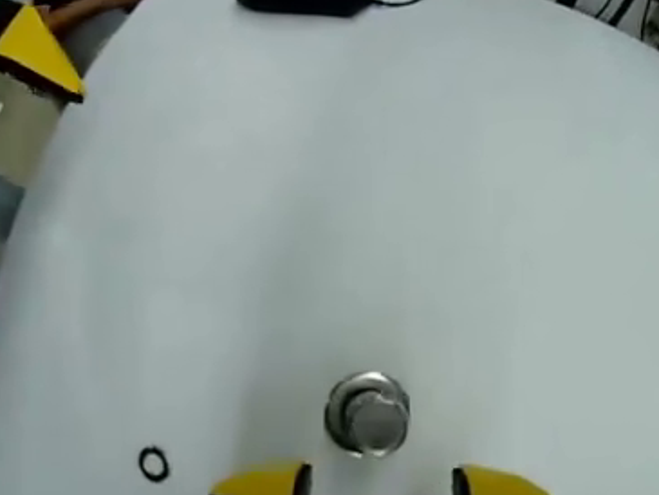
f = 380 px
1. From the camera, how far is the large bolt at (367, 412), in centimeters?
10 cm
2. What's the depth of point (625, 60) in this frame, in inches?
10 in
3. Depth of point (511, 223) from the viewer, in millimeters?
189 mm
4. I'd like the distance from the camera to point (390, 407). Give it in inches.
4 in
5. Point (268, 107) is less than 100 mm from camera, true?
No
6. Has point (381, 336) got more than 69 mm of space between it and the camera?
Yes
